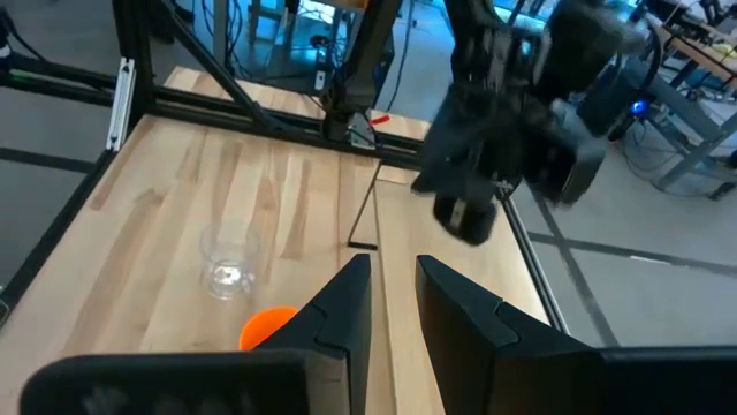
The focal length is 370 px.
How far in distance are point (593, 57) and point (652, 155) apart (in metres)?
3.798

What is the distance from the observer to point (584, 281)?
2022mm

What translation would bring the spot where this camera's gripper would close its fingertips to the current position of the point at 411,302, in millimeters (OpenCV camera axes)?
(37, 83, 288)

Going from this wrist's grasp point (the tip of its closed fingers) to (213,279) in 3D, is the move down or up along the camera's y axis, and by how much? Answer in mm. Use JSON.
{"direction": "down", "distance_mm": 82}

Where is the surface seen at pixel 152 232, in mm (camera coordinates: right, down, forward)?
(-306, 38, 534)

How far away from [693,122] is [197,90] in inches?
138.32

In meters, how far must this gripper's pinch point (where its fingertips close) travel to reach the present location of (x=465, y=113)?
0.205

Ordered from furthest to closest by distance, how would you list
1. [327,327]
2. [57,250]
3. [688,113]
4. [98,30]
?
[688,113] → [98,30] → [57,250] → [327,327]

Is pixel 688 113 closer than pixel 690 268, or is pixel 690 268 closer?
pixel 690 268

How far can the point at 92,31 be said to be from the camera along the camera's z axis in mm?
2218

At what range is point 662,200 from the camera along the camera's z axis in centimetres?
291.8

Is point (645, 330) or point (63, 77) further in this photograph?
point (645, 330)

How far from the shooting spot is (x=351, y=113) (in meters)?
0.742

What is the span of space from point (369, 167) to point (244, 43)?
225.3 centimetres

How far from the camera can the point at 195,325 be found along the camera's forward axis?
0.465 meters

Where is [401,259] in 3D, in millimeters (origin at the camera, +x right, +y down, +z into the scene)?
(39, 62, 433)

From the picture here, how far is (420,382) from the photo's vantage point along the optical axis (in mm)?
342

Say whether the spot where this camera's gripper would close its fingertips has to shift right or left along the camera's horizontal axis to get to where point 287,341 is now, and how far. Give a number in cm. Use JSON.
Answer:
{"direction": "left", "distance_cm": 2.3}

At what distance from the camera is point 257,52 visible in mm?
2542

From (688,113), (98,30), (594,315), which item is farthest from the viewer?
(688,113)

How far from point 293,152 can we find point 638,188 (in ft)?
10.416

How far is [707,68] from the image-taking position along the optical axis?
2.885m

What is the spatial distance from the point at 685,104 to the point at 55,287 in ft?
12.622

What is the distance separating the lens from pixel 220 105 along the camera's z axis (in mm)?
742

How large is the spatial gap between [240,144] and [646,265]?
255.0 cm

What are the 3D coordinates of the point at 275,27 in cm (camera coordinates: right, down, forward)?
(-65.8, -128.9, 270.6)

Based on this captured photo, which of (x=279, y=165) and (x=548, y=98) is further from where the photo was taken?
(x=279, y=165)
